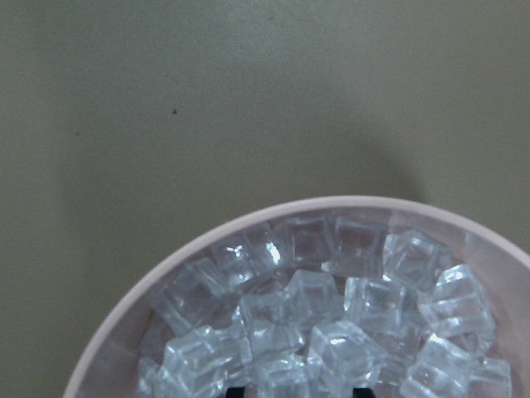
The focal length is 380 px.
[request] Distance of the ice at <415, 259> from the lens? Measure in cm.
[reply] Roughly 16.6 cm.
[request] How wide does the ice at <415, 259> measure? Measure in cm.
[reply] Roughly 2.6 cm.
